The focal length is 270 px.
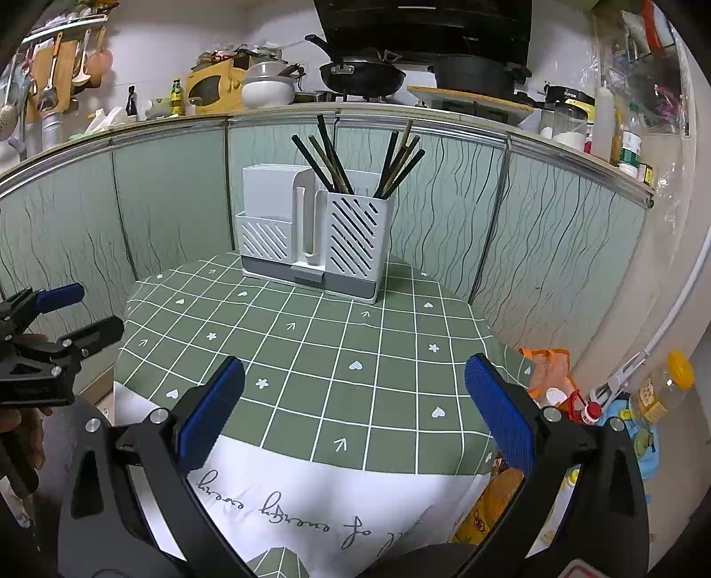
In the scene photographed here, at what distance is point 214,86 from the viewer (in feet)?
2.897

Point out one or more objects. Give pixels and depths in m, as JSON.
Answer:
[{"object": "green checked cloth", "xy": [320, 355], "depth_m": 0.319}, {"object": "white slotted utensil holder", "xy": [315, 235], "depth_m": 0.387}]

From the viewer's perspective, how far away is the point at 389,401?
0.272 metres

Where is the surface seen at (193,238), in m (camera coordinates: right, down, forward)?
(-0.566, -0.165, 0.850)

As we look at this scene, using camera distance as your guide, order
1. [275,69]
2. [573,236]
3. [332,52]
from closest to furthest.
1. [573,236]
2. [332,52]
3. [275,69]

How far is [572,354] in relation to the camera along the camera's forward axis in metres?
0.618

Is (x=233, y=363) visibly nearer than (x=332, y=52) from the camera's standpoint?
Yes

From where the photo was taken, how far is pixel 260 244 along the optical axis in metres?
0.417

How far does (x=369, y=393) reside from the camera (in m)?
0.279

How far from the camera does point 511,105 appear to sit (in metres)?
0.558

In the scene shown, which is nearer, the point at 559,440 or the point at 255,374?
the point at 559,440

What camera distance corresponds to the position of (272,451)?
0.210 metres

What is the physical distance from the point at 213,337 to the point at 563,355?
797 millimetres

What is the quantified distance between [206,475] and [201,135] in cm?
94.1

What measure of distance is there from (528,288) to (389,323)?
468 millimetres

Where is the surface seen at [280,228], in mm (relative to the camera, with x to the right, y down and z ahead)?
(-108, -83, 391)

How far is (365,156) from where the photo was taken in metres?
0.664

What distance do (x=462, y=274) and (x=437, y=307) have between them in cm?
31.7
